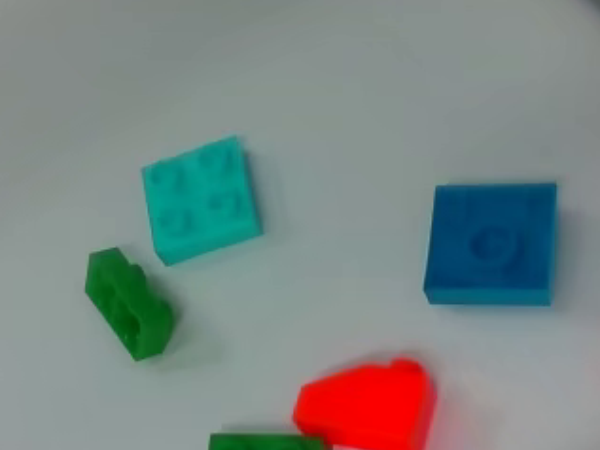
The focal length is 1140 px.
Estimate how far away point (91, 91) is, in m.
0.384
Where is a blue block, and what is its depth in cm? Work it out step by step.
Location: (493, 246)
Edges: (431, 242), (556, 244)
Size in pixels = sqrt((556 - 431)**2 + (244 - 242)**2) = 125 px
Real size ~ 3.2 cm
Depth = focal length * real size / size in pixels = 1140 * 3.2 / 125 = 29.2 cm
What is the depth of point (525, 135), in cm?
32.3
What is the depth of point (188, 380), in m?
0.327
